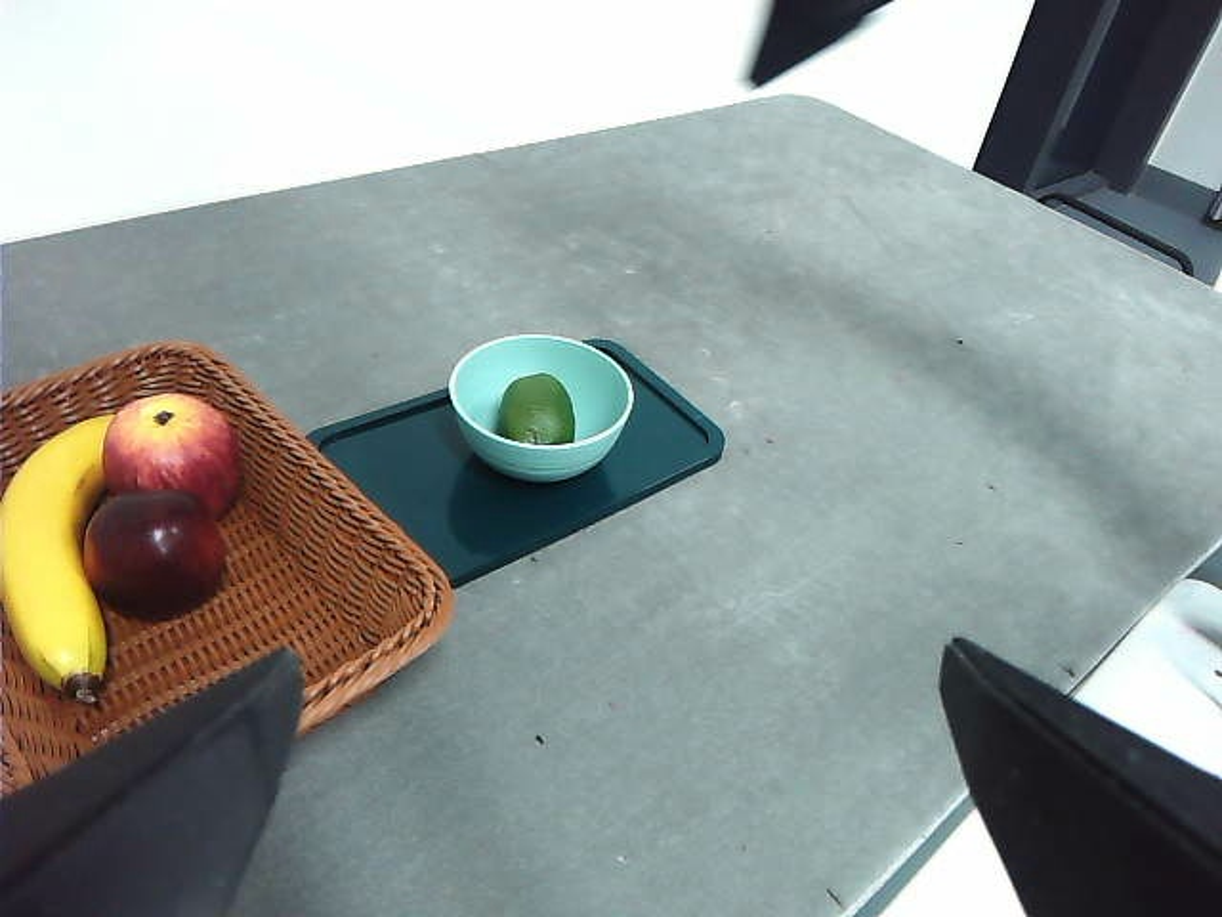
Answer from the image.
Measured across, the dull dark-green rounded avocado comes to 5 centimeters.
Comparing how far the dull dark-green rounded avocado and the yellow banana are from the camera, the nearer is the yellow banana.
